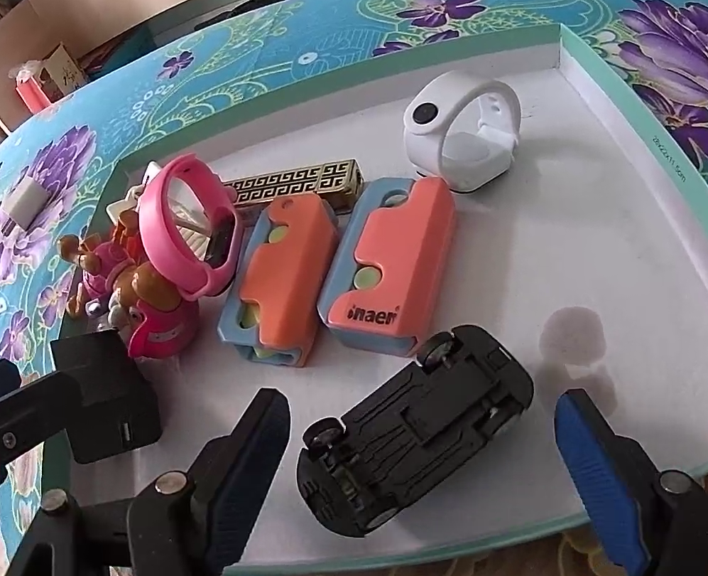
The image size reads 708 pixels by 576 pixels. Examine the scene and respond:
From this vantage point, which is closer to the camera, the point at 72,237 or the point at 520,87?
the point at 72,237

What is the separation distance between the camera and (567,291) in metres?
0.15

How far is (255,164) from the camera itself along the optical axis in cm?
24.5

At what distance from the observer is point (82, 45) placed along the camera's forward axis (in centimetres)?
131.9

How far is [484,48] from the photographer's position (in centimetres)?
21.1

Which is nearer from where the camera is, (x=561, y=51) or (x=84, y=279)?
(x=84, y=279)

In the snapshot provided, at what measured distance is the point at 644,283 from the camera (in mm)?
140

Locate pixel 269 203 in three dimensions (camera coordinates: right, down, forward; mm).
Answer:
(-40, -39, 200)

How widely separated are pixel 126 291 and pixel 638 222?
21.8 cm

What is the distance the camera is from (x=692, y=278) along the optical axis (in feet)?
0.44

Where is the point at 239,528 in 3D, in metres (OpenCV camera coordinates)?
(-0.025, 0.049, 0.078)

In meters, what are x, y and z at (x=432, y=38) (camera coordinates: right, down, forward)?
(0.049, -0.172, 0.262)

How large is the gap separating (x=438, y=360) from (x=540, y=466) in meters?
0.05

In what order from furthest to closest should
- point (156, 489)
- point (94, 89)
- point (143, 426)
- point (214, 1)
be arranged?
point (214, 1)
point (94, 89)
point (143, 426)
point (156, 489)

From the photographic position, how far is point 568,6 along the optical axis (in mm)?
245

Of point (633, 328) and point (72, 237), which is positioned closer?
point (633, 328)

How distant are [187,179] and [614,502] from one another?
19.6 centimetres

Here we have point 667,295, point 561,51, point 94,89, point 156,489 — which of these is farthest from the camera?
point 94,89

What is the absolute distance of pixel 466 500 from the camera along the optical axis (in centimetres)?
12.6

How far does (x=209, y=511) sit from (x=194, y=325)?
0.12 m

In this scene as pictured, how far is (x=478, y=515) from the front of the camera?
0.401ft
